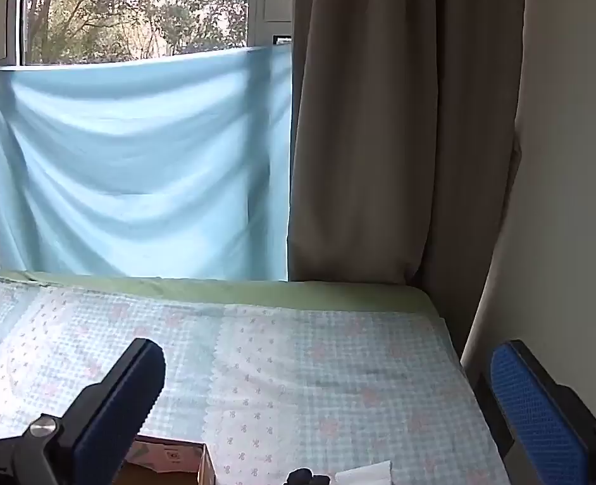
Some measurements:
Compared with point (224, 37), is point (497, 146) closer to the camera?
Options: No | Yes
Yes
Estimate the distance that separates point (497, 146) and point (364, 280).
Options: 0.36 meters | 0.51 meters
0.51 meters
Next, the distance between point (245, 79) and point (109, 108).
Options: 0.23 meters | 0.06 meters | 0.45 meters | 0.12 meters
0.45 meters
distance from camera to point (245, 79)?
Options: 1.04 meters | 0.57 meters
1.04 meters
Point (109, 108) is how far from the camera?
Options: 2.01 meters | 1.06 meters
1.06 meters
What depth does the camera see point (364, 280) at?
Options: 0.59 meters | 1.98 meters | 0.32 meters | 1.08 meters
1.08 meters
